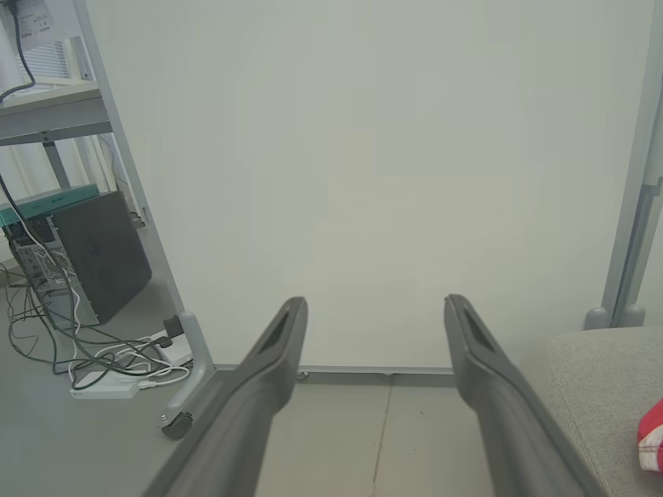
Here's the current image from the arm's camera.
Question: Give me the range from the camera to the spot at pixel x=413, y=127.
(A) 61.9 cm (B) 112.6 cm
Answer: (A) 61.9 cm

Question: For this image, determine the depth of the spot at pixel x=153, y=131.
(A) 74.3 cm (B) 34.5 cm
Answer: (A) 74.3 cm

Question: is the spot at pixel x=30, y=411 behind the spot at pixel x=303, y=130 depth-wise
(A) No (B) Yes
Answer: (B) Yes

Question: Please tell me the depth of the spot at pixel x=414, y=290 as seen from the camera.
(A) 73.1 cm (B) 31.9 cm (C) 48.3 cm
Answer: (A) 73.1 cm

